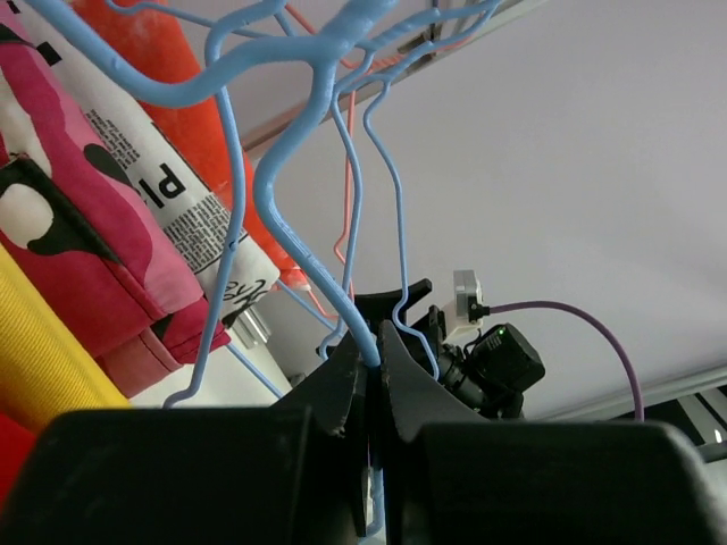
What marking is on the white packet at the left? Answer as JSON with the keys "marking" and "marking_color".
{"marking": "printed text", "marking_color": "black"}

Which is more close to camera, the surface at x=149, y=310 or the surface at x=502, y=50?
surface at x=149, y=310

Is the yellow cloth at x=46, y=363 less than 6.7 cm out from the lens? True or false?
False.

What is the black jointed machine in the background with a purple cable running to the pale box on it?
a robot arm

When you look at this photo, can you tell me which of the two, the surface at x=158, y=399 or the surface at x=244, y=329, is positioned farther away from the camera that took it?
surface at x=244, y=329

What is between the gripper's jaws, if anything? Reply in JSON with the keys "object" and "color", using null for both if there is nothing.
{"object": "bent wire-like piece with branches", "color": "light blue"}

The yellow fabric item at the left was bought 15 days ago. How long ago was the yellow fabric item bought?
15 days ago

